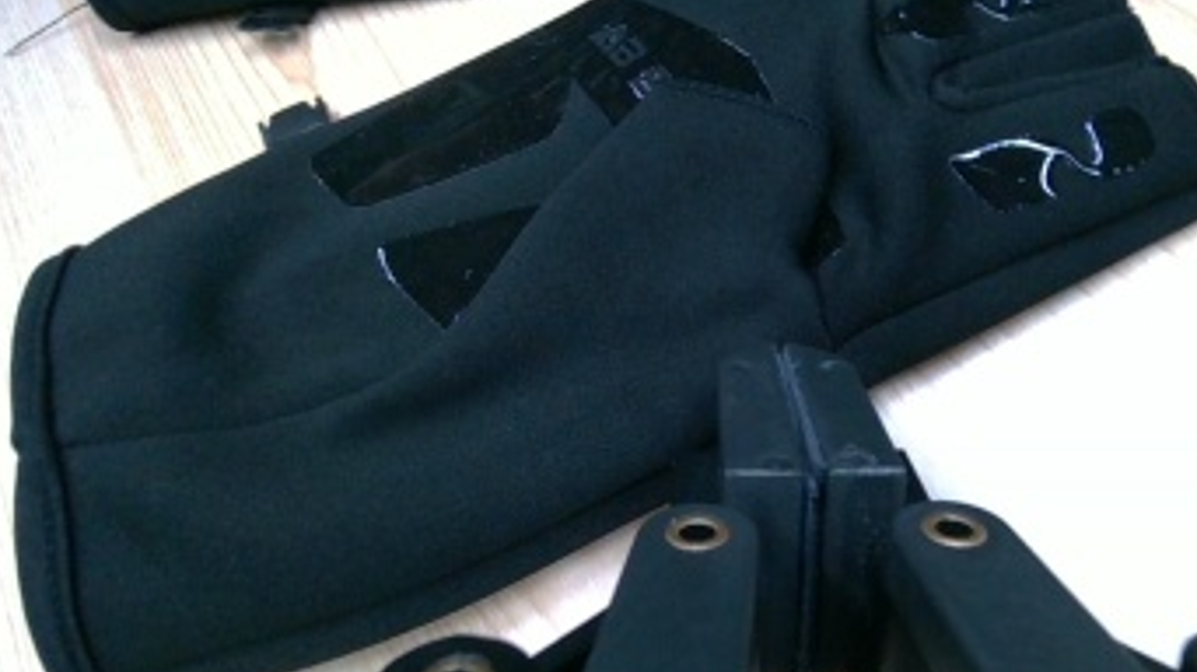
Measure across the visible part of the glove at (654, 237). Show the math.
True size: about 18.7 cm
Edges: (19, 545), (1125, 10)
Apparent size = sqrt((1125 - 19)^2 + (545 - 10)^2) = 1229 px
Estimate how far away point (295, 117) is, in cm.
15.7
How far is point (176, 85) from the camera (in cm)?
16.9
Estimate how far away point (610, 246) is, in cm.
10.9
